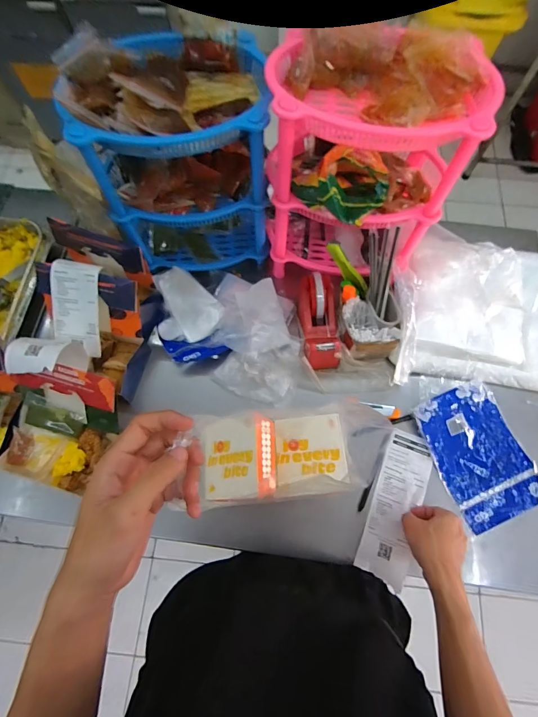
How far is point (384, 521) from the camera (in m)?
0.575
